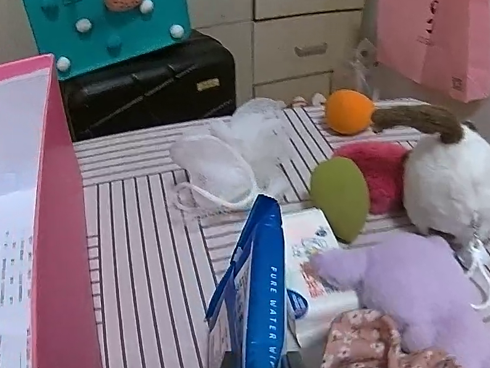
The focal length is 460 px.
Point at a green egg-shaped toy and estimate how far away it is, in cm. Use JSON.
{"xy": [336, 195], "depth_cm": 29.8}
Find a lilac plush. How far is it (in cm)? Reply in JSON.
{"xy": [431, 294], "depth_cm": 22.5}
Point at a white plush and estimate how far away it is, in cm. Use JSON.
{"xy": [457, 181], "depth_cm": 26.0}
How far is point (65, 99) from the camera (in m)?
0.776
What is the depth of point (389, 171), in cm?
31.2
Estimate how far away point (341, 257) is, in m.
0.248
